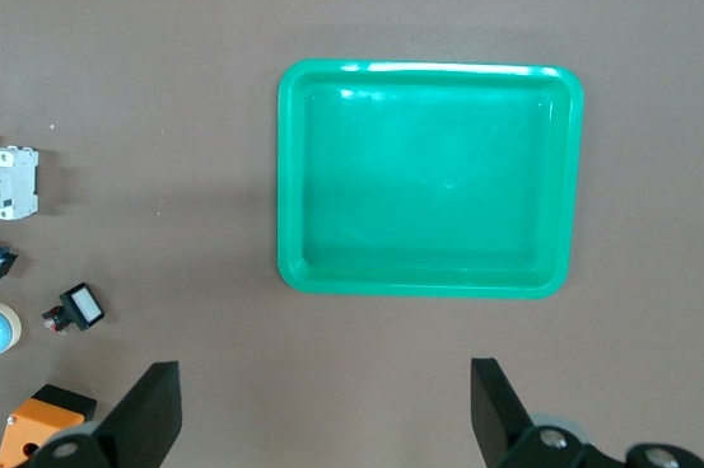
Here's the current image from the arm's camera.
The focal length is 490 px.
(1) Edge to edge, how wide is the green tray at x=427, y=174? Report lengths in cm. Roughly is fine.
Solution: approximately 33 cm
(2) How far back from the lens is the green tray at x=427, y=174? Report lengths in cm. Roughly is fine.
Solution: approximately 57 cm
